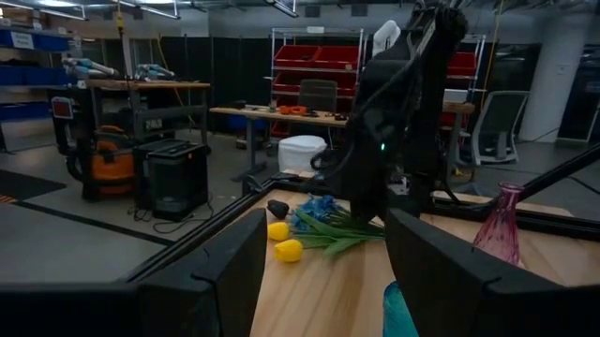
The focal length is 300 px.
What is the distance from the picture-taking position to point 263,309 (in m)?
0.385

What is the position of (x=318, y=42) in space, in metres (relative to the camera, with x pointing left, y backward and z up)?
(-0.215, -3.983, 1.694)

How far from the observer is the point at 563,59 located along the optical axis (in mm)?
4013

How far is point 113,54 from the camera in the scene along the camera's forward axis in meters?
4.273

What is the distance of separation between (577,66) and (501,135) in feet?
8.343

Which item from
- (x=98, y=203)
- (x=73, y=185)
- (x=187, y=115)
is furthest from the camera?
(x=187, y=115)

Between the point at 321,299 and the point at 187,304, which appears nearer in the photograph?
the point at 187,304

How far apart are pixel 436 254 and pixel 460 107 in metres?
2.636

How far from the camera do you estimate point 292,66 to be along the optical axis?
3.716 metres

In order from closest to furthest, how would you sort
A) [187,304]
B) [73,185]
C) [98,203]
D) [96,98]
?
[187,304], [98,203], [73,185], [96,98]

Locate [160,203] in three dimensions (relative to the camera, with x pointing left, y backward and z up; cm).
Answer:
(112.0, -239.9, -25.8)

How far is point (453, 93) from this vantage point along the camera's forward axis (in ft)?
7.978

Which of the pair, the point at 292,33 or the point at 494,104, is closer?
the point at 494,104

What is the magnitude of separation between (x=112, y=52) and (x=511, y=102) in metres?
4.904

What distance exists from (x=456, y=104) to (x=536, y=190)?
200.4cm

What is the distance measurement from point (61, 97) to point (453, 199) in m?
4.012

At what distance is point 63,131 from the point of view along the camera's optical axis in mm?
3373

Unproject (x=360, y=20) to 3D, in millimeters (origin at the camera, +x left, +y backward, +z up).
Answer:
(-859, -4433, 2221)

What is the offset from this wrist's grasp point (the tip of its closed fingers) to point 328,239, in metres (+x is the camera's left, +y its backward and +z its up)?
(-0.037, -0.430, -0.102)

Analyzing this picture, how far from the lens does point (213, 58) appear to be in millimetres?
4484

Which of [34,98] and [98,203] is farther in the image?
[34,98]

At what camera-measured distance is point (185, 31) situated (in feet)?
15.741

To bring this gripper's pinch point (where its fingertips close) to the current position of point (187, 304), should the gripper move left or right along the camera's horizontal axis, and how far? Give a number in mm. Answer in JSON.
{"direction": "left", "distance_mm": 28}

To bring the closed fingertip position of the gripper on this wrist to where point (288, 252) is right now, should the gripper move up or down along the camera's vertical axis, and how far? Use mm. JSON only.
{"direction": "down", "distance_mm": 108}

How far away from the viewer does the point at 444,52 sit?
0.562 meters

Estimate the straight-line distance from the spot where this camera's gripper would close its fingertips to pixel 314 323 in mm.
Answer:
306

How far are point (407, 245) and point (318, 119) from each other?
9.272 ft
